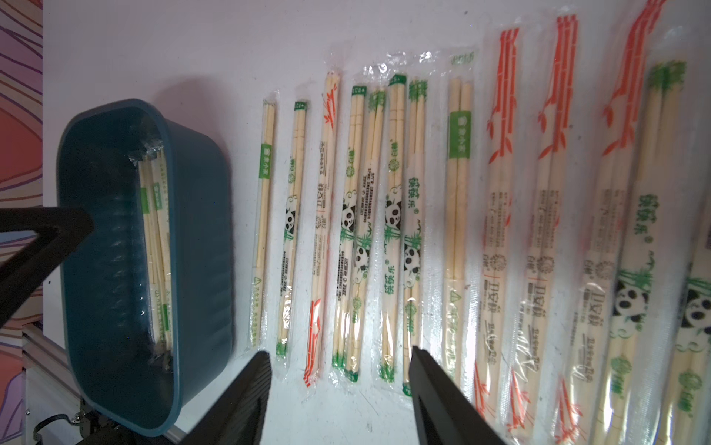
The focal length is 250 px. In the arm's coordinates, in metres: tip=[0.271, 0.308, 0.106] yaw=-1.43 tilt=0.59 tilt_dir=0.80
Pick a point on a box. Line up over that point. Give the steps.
Box: pixel (200, 231)
Where the gripper would land: (394, 298)
Gap right in the image ≈ -0.148 m
Gap up in the image ≈ 0.041 m
Image right, in the arm's axes = (cos(yaw), sin(yaw)) = (cos(-1.43), sin(-1.43)) = (0.140, -0.990)
Image up, in the arm's axes = (-sin(yaw), cos(yaw)) = (0.990, 0.140)
Move = gap right × image right + gap up × image up = -0.148 × (0.140, -0.990) + 0.041 × (0.990, 0.140) = (0.020, 0.152) m
New position = tip + move = (0.271, 0.308) + (0.020, 0.152) = (0.291, 0.460) m
Length of the move = √(0.020² + 0.152²) = 0.153 m
Lined up before moving (within 0.02 m)? 0.153 ≥ 0.02, so no
